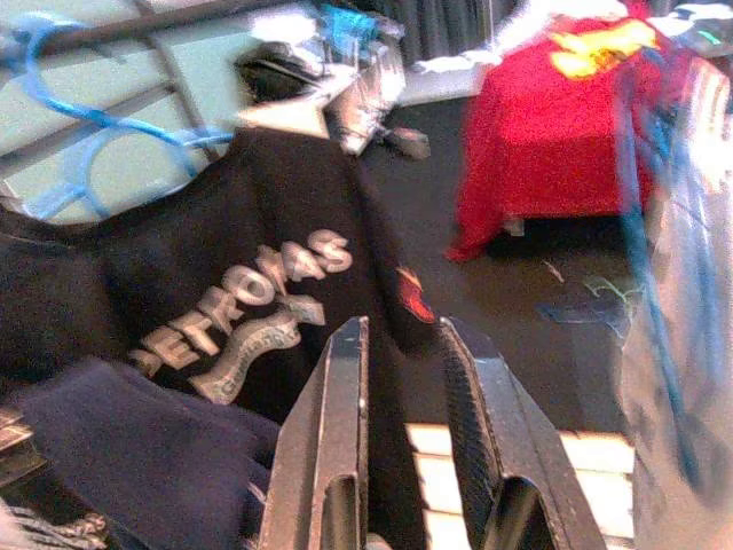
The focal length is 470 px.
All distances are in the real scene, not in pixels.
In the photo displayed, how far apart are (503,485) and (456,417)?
2.0 cm

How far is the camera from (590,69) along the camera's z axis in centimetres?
128.0

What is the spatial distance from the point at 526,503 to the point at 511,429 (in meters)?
0.011

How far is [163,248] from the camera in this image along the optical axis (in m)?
0.369

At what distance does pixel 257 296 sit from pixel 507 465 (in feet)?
1.241

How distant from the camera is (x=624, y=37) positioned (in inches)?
53.04

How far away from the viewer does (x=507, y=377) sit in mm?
84

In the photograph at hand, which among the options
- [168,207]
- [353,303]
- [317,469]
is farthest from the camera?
[353,303]

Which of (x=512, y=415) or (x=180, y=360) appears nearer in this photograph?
(x=512, y=415)

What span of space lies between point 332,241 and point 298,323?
0.290ft

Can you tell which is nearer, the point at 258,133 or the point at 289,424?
the point at 289,424

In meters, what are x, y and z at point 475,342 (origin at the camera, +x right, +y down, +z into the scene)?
(0.023, 0.014, 0.095)

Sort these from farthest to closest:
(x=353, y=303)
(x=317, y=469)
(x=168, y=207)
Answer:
(x=353, y=303) > (x=168, y=207) > (x=317, y=469)

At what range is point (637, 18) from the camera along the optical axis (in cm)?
143.1

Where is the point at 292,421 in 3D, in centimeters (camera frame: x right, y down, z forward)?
(-1.2, 2.5, 7.7)

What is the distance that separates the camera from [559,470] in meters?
0.068

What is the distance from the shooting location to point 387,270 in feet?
1.570

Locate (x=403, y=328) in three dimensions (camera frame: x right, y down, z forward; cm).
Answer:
(4.2, 6.1, 50.6)

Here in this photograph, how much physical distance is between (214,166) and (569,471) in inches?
14.31

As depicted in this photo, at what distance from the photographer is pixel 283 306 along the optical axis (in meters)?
0.441

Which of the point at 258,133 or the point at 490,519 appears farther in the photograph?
the point at 258,133

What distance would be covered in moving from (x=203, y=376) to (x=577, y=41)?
1497 mm

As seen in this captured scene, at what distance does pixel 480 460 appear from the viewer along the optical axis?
75mm
